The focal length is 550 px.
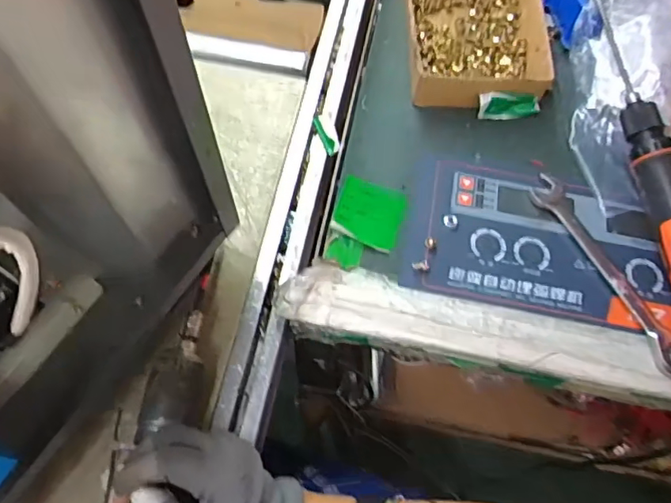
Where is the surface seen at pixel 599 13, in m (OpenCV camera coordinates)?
(0.262, -0.237, 0.553)

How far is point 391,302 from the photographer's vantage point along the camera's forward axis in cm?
47.6

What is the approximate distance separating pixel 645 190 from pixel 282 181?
339mm

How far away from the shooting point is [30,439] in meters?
0.44

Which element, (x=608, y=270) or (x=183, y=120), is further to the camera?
(x=608, y=270)

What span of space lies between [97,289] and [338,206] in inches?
8.74

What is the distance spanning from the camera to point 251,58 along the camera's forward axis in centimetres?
62.7

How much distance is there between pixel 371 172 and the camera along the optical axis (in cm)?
52.7

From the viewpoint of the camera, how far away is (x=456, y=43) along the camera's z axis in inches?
23.18

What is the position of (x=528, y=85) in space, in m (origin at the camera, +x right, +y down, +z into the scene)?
(0.193, -0.167, 0.555)

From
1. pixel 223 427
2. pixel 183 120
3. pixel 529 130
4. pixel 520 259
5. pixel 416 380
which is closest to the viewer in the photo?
pixel 183 120

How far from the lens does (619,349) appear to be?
0.47 metres

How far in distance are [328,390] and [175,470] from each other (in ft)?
1.20

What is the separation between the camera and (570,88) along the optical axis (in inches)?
22.19

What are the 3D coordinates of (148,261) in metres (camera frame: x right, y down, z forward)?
(-0.151, 0.008, 0.438)

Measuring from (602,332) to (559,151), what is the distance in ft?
0.61

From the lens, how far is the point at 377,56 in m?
0.59

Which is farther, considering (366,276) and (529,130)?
(529,130)

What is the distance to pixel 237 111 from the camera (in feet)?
1.89

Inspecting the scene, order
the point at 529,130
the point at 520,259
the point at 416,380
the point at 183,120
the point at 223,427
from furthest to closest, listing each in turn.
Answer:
the point at 416,380 → the point at 529,130 → the point at 520,259 → the point at 223,427 → the point at 183,120

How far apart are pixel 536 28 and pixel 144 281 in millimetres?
466

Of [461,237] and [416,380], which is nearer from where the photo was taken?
[461,237]

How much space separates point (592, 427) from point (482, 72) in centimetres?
54.4
